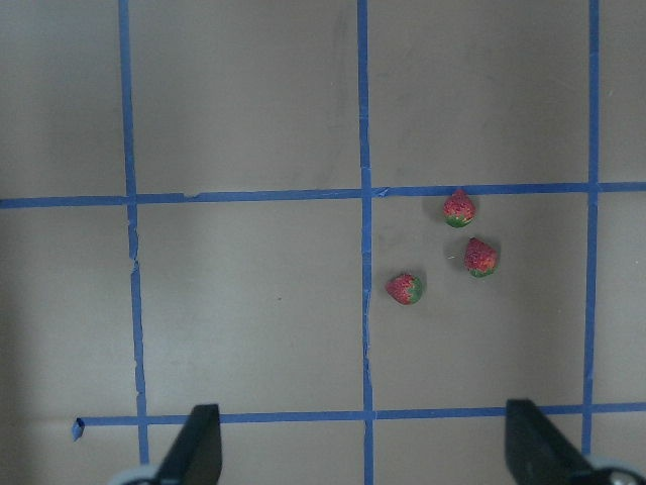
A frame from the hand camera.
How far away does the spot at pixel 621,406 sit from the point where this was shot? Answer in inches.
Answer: About 19.8 inches
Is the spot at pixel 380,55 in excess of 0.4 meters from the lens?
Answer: Yep
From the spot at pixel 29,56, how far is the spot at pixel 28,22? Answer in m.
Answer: About 0.033 meters
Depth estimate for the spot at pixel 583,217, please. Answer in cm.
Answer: About 48.7 centimeters
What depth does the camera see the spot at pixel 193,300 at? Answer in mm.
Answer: About 491 millimeters
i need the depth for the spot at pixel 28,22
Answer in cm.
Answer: About 46.9 centimeters
